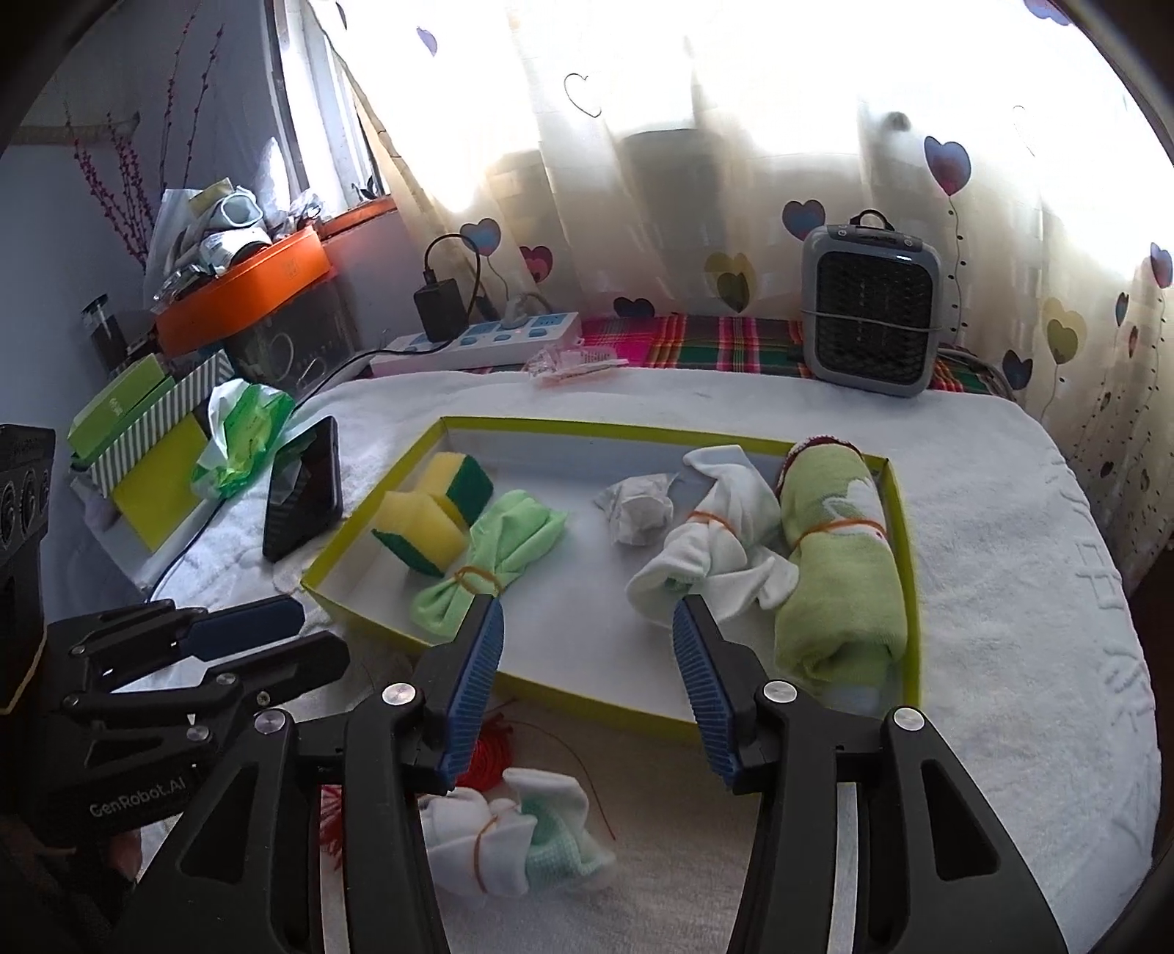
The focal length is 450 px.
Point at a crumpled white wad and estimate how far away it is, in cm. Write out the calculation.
Pixel: (639, 507)
Edges: (636, 476), (636, 546)
Apparent size = 546 - 476 = 70 px
Physical size ≈ 3.4 cm
Distance = focal length * physical size / apparent size = 450 * 3.4 / 70 = 21.9 cm
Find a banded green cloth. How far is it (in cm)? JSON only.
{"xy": [492, 566], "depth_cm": 20.6}
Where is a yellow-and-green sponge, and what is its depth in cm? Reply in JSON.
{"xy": [434, 514], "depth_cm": 21.7}
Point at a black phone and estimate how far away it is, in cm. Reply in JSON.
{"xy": [305, 500], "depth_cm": 29.7}
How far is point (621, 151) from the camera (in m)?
0.350
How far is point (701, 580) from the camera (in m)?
0.167
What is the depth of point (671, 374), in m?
0.365
